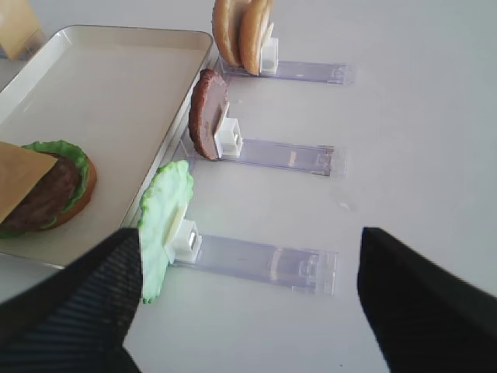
What lateral offset do the fingertips have to make up to be aligned with the patty?
Options: right: 39 mm | left: 39 mm
left: 39 mm
Determine whether the gripper is lined up with the lettuce leaf to a tolerance of 40 mm.
Options: Yes | No
No
How far should I advance the hand so its fingertips are level with the patty?
Options: 1097 mm | 259 mm | 2255 mm | 533 mm
259 mm
How far past the fingertips, in the pointing direction, is the lettuce leaf?
Options: 167 mm | 306 mm
167 mm
